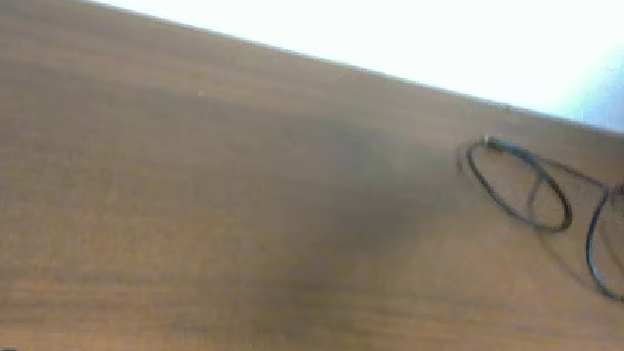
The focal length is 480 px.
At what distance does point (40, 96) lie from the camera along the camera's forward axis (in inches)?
16.74

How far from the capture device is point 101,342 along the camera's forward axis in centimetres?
29.5

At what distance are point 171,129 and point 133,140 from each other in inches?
1.71

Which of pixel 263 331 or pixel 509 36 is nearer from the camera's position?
pixel 263 331

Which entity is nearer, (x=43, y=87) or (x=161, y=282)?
(x=161, y=282)

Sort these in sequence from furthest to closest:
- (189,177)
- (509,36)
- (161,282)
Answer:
(509,36) > (189,177) > (161,282)

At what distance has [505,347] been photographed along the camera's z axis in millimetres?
435

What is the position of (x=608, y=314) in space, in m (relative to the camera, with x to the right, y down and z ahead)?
(0.314, 0.149, 0.527)

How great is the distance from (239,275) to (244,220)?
58mm

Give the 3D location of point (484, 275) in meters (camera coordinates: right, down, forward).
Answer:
(0.173, 0.101, 0.494)

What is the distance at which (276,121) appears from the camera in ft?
1.76

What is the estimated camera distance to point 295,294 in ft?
1.26

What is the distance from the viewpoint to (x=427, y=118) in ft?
2.21

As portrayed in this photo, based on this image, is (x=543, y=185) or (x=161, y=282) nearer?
(x=161, y=282)

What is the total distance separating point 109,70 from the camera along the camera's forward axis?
0.49 metres

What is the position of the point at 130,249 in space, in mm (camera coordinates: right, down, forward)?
(-139, 57, 352)

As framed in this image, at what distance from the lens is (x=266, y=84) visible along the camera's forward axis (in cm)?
58.2

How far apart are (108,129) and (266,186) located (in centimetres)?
15.6

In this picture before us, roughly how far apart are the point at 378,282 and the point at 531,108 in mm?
536

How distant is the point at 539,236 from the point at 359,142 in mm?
238

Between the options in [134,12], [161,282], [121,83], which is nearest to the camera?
[161,282]

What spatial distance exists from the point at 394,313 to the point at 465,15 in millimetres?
448

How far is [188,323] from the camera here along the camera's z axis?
32.9 centimetres
